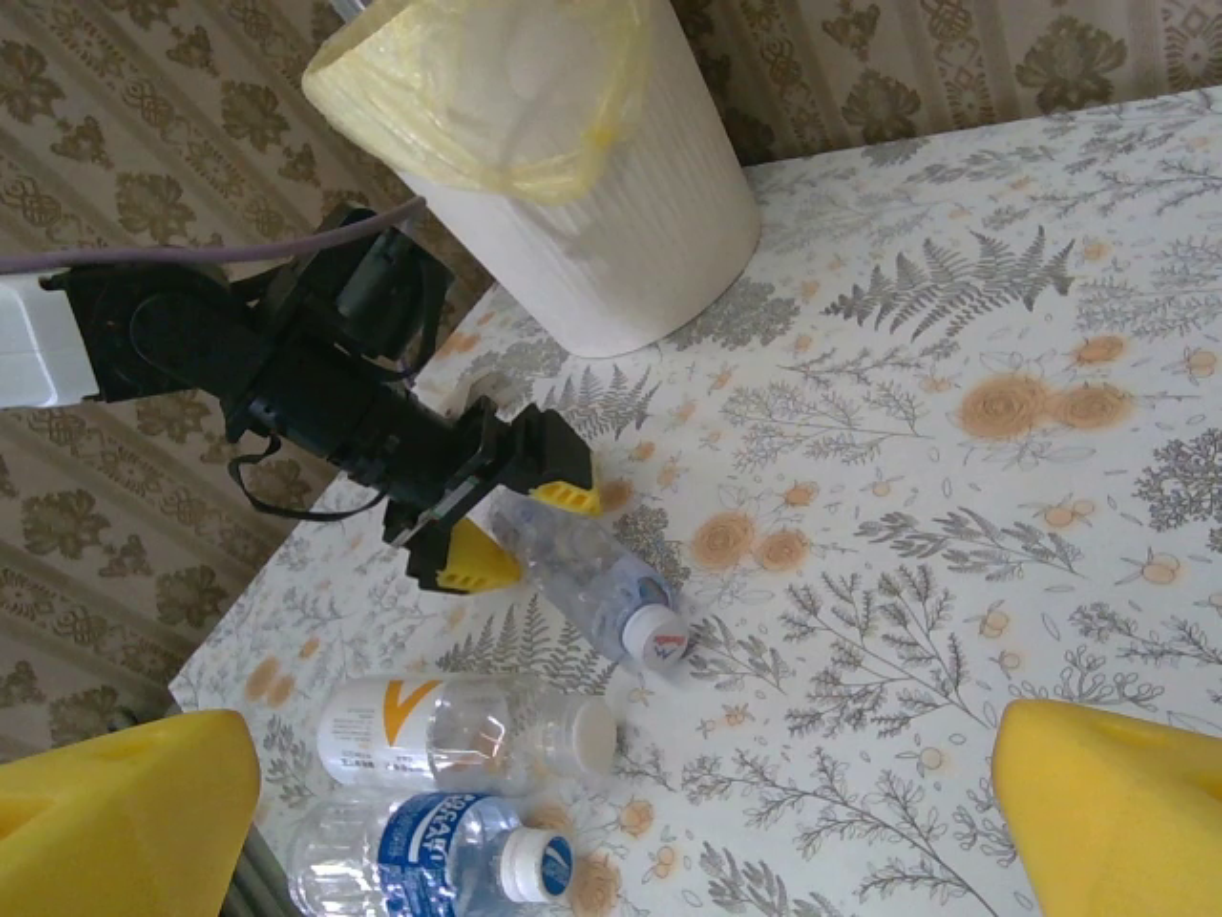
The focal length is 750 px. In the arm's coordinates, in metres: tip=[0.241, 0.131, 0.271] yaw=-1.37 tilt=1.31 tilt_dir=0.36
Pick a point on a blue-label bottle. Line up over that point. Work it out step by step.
Blue-label bottle: pixel (428, 856)
Spot straight below the gripper: below the image
Offset right in the image ≈ -0.219 m
Offset up in the image ≈ 0.086 m
Image right, in the arm's axes = (cos(yaw), sin(yaw)) = (cos(-1.37), sin(-1.37)) = (0.199, -0.980)
Image up, in the arm's axes = (-sin(yaw), cos(yaw)) = (0.980, 0.199)
Move = offset right × image right + offset up × image up = -0.219 × (0.199, -0.980) + 0.086 × (0.980, 0.199) = (0.041, 0.232) m
Target = tip + move = (0.241, 0.131) + (0.041, 0.232) = (0.282, 0.363) m
Length of the move = √(0.041² + 0.232²) = 0.236 m
Lined up to begin with (within 0.02 m)? 0.236 ≥ 0.02, so no
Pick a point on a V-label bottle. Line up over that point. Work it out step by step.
V-label bottle: pixel (457, 730)
Spot straight below the gripper: below the image
Offset right in the image ≈ -0.217 m
Offset up in the image ≈ 0.150 m
Image right, in the arm's axes = (cos(yaw), sin(yaw)) = (cos(-1.37), sin(-1.37)) = (0.199, -0.980)
Image up, in the arm's axes = (-sin(yaw), cos(yaw)) = (0.980, 0.199)
Move = offset right × image right + offset up × image up = -0.217 × (0.199, -0.980) + 0.150 × (0.980, 0.199) = (0.104, 0.243) m
Target = tip + move = (0.241, 0.131) + (0.104, 0.243) = (0.345, 0.374) m
Length of the move = √(0.104² + 0.243²) = 0.264 m
Lined up to begin with (within 0.02 m)? 0.264 ≥ 0.02, so no
